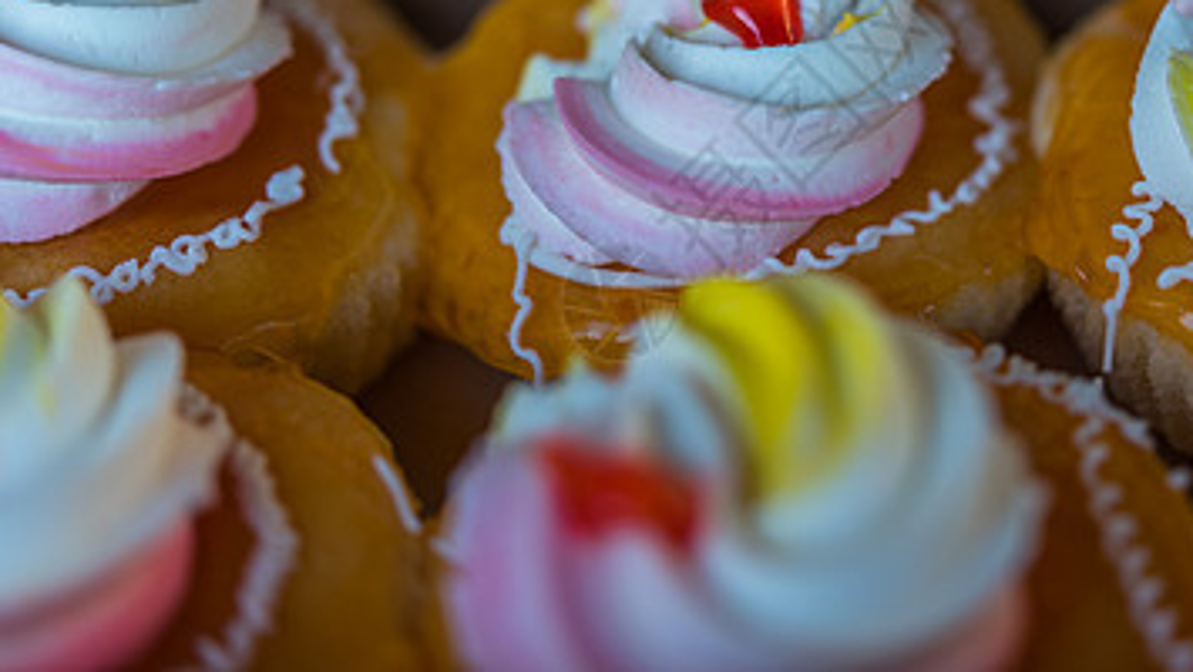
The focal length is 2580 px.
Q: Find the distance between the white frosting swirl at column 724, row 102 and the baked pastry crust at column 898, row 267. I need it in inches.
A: 1.1
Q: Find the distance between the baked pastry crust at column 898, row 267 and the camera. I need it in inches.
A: 11.6
